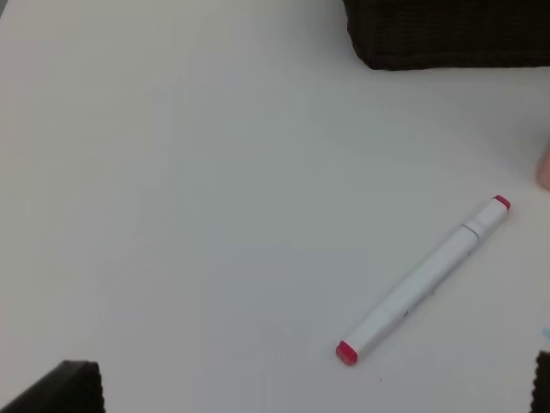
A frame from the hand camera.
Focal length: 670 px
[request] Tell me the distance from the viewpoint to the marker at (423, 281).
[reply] 41.5 centimeters.
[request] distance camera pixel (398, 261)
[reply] 43.4 centimeters.
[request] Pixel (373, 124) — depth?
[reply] 50.6 centimeters.
